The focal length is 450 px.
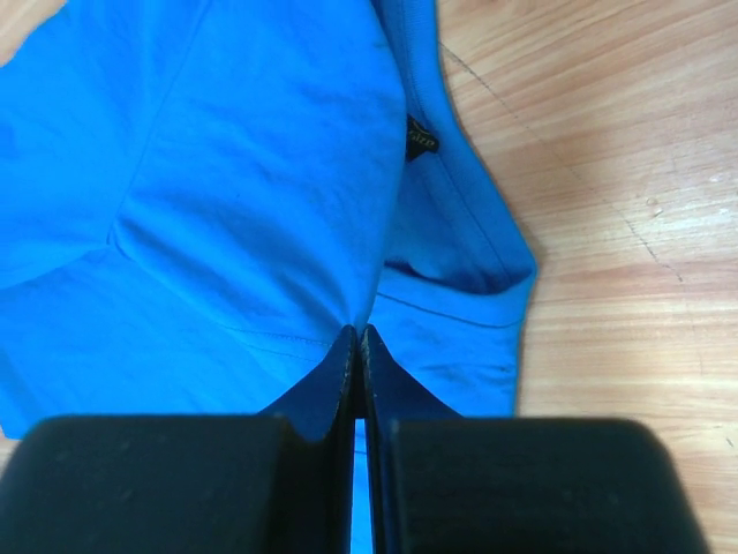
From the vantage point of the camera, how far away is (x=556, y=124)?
159 millimetres

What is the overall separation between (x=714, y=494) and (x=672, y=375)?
6.0 cm

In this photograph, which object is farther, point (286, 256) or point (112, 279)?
point (112, 279)

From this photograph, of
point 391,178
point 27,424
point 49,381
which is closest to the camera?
point 391,178

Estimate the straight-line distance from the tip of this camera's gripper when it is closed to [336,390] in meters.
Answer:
0.060

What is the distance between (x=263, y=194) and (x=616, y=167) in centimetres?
15.7

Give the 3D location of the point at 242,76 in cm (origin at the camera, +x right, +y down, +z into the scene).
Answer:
(-5.5, -9.1, 20.3)

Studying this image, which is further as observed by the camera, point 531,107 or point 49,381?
point 49,381

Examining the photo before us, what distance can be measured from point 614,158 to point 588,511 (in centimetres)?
15.7

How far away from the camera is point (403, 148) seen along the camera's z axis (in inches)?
7.07

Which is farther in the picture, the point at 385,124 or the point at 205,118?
the point at 205,118

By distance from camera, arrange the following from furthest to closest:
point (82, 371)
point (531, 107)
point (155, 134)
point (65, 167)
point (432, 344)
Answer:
point (82, 371), point (65, 167), point (155, 134), point (432, 344), point (531, 107)

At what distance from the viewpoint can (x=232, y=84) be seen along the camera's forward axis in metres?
0.207

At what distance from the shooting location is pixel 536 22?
0.150 meters

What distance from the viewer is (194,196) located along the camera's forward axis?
0.250 meters

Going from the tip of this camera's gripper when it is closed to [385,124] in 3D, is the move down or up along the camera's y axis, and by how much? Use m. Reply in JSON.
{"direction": "up", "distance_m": 0.081}

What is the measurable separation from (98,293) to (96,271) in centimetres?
2.0

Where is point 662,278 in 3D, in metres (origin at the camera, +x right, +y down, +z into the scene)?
(0.111, 0.001, 0.164)

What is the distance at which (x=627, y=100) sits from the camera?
0.483 feet

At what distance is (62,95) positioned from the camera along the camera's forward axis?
259mm

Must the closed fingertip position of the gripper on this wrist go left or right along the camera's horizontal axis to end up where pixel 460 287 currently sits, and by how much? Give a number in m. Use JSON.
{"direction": "right", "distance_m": 0.043}

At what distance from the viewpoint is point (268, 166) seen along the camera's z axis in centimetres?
21.9

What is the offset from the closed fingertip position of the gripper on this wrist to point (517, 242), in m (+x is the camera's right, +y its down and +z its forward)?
(0.062, -0.033, 0.030)

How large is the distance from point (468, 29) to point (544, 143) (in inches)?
1.95

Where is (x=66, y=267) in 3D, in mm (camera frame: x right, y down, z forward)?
(-225, -6, 334)

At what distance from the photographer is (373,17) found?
166 mm

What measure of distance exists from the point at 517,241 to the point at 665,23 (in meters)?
0.083
